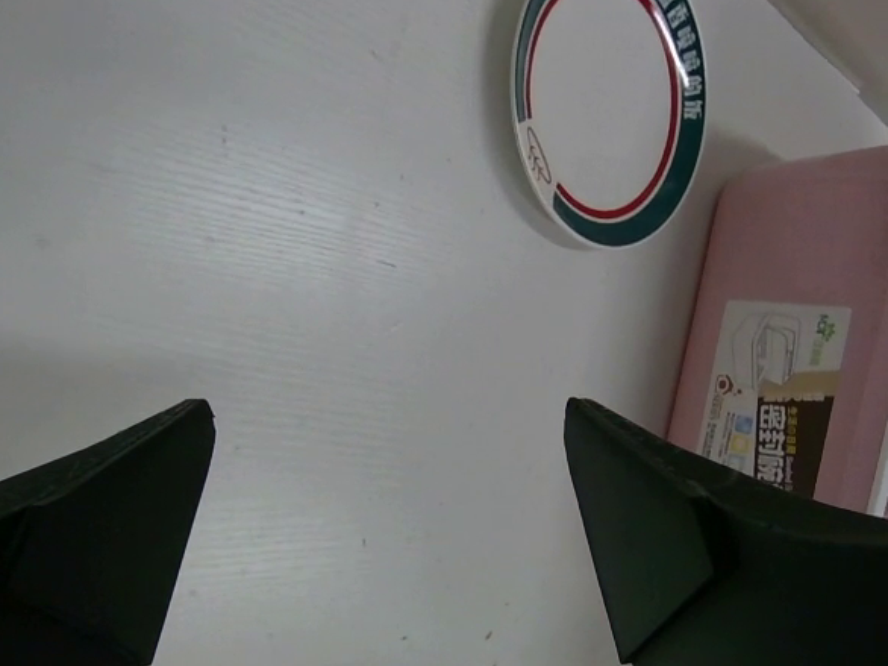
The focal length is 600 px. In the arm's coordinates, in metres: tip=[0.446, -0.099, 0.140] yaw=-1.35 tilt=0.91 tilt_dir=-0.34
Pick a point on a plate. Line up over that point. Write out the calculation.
Plate: at (609, 64)
Spot straight below the gripper: (221, 346)
Offset right in the image ~ 0.239 m
Offset up in the image ~ 0.151 m
Image right, in the arm's axes = (cos(yaw), sin(yaw)) = (cos(-1.35), sin(-1.35)) = (0.219, -0.976)
Image up, in the arm's axes = (-sin(yaw), cos(yaw)) = (0.976, 0.219)
Move = offset right * image right + offset up * image up = 0.239 * (0.219, -0.976) + 0.151 * (0.976, 0.219) = (0.200, -0.200) m
Target = tip + move = (0.446, -0.099) + (0.200, -0.200) = (0.646, -0.299) m
Length of the move = sqrt(0.200**2 + (-0.200)**2) = 0.283 m
Already lined up (within 0.02 m)? 0.283 >= 0.02, so no
